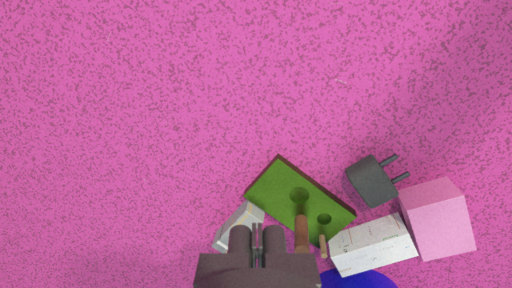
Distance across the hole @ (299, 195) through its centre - 17 millimeters
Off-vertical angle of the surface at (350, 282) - 8°
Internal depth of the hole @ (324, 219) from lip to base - 5 millimeters
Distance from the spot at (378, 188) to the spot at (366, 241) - 53 millimeters
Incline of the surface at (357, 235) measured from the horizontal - 90°
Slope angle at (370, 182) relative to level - 1°
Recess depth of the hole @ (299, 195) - 4 millimeters
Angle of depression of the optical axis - 65°
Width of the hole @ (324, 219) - 13 millimeters
